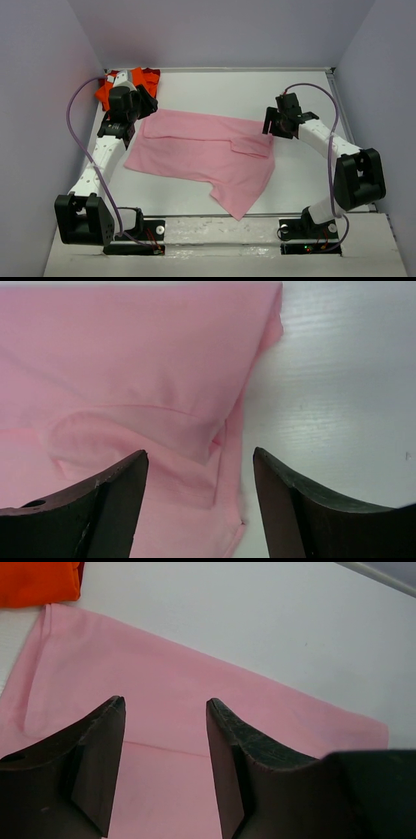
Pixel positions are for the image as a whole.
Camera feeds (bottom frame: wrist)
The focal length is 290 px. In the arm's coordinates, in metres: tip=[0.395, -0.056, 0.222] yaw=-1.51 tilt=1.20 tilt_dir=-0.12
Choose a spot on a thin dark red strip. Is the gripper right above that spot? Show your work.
Thin dark red strip: at (80, 566)
Spot straight below the gripper: (95, 728)
Error right in the picture: about -0.034 m
Error up in the picture: about 0.190 m
Picture right, in the arm's axes = (cos(yaw), sin(yaw)) = (cos(-1.51), sin(-1.51)) = (0.061, -0.998)
Picture up, in the arm's axes = (-sin(yaw), cos(yaw)) = (0.998, 0.061)
Move = error right * picture right + error up * picture up = -0.034 * (0.061, -0.998) + 0.190 * (0.998, 0.061) = (0.188, 0.046) m
New position = tip + move = (0.395, -0.056) + (0.188, 0.046) = (0.583, -0.010) m
Length of the move = sqrt(0.188^2 + 0.046^2) = 0.194 m
Lined up (within 0.02 m)? 0.194 >= 0.02, so no
